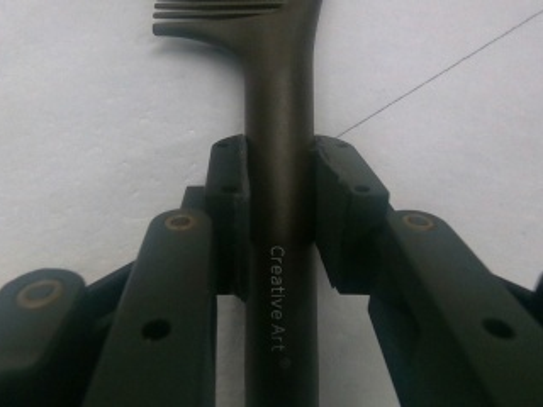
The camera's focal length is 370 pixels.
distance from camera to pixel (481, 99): 116 millimetres
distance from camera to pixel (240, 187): 79 millimetres
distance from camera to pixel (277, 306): 88 millimetres
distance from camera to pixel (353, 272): 86 millimetres
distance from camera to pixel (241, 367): 106 millimetres
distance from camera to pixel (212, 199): 78 millimetres
